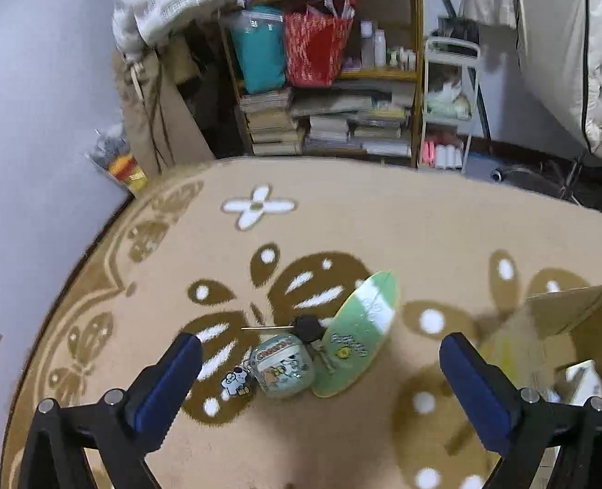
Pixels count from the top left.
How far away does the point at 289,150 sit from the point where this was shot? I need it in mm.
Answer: 1133 millimeters
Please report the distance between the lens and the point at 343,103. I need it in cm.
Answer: 98.3 centimeters
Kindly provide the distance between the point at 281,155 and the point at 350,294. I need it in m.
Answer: 0.977 meters
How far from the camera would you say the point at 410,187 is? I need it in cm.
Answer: 40.6 centimeters
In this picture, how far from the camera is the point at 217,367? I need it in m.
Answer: 0.265 meters
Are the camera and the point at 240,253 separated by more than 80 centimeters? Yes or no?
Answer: no
